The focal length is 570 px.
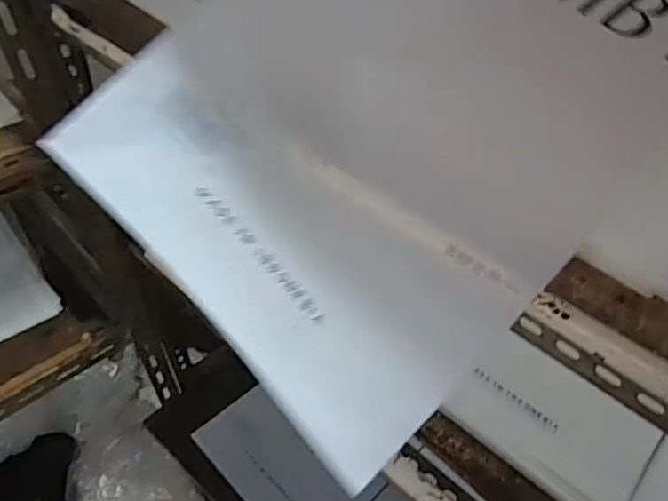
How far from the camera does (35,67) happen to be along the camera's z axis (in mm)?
669

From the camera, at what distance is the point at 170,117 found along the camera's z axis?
0.402m

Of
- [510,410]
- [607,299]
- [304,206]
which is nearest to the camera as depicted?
[607,299]

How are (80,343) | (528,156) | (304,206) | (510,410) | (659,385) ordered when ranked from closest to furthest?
(659,385) < (528,156) < (304,206) < (510,410) < (80,343)

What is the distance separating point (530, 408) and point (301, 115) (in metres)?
0.439

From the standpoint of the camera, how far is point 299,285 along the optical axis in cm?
38.2

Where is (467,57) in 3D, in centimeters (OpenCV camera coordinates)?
(9.1, -13.1, 36.3)

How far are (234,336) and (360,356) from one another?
8.1 centimetres

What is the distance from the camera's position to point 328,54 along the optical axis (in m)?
0.398

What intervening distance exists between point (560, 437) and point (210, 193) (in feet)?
1.516

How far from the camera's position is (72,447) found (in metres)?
1.406

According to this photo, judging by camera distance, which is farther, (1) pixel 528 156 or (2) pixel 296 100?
(2) pixel 296 100

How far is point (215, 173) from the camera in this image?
1.323 ft

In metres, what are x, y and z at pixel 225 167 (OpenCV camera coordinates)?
(-0.070, -0.059, 0.403)

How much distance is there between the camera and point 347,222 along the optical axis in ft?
1.248

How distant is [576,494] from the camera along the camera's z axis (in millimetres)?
570

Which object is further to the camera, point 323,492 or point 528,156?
point 323,492

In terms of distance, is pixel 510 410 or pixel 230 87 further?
pixel 510 410

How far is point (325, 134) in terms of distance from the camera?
1.278ft

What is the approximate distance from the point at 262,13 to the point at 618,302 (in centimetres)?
29.8

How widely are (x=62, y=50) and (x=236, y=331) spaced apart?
19.61 inches

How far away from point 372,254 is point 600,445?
1.288ft

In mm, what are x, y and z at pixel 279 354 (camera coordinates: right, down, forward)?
(-30, 63, 372)
